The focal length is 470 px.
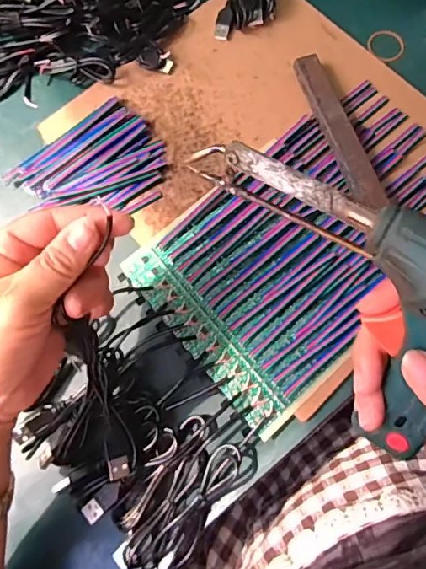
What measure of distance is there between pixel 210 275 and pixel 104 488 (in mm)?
160

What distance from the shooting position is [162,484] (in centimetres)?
35.3

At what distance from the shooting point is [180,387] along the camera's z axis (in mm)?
358

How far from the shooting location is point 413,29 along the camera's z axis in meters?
0.390

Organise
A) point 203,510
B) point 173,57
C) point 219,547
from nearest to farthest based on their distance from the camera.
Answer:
point 203,510
point 173,57
point 219,547

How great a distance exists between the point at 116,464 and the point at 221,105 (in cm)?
28.2

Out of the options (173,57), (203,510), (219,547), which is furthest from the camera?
(219,547)

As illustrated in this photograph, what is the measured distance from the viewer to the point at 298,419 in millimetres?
347

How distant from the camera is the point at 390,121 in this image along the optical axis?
14.60 inches

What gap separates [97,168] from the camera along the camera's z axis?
0.390m

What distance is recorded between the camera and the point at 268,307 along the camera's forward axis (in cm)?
36.1

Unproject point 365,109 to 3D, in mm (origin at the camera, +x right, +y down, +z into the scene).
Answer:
(131, -151, 375)

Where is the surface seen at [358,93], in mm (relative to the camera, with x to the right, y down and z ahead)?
(126, -166, 378)

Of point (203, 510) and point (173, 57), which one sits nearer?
point (203, 510)

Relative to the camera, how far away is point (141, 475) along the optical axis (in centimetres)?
35.2

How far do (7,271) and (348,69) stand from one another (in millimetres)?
315

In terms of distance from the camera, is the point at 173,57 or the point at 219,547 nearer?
the point at 173,57

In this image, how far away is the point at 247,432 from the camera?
0.348 meters

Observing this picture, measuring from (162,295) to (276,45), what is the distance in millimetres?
241

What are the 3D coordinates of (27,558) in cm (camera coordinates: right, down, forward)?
(-12.0, 17.5, 36.0)

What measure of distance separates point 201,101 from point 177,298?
6.74 inches

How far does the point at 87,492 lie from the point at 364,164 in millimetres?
305
